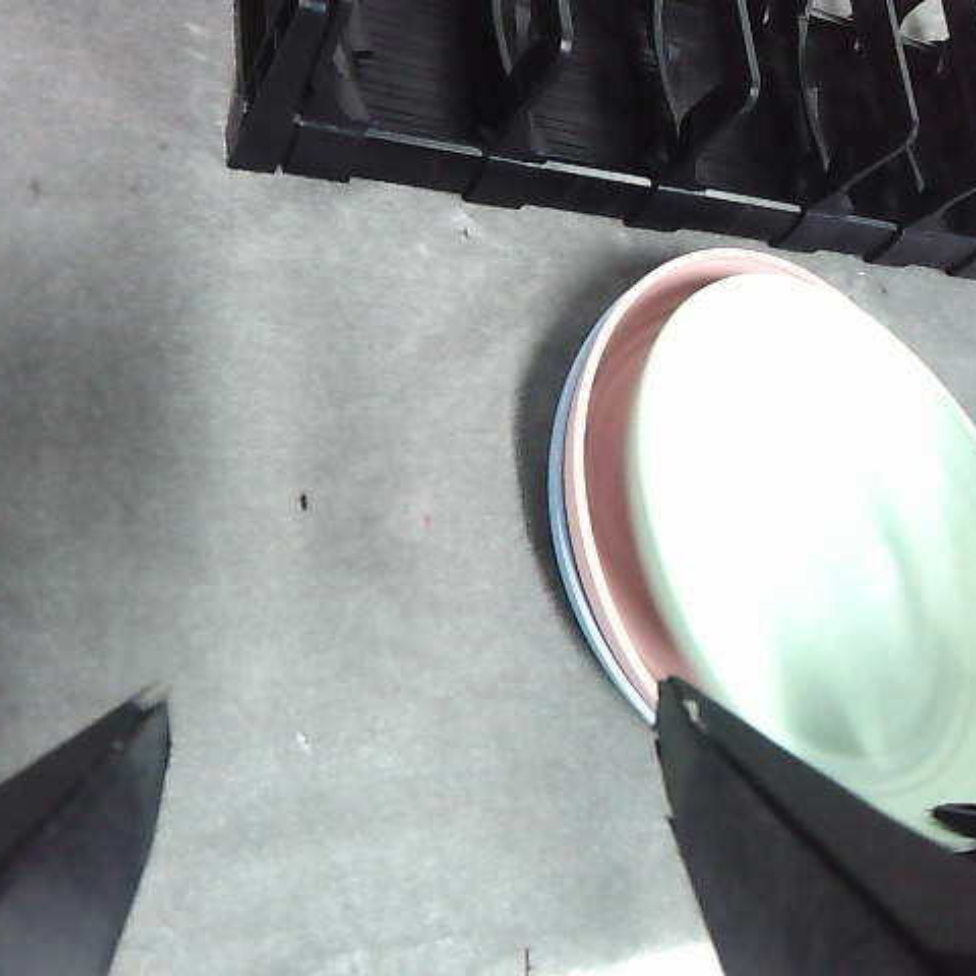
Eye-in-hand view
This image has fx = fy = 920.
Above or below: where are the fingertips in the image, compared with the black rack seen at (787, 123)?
Below
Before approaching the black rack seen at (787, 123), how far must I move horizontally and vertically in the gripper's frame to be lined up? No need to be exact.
Right 162 mm, up 79 mm
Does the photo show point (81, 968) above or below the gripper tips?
Below
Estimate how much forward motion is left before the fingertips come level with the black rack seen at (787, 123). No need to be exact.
334 mm
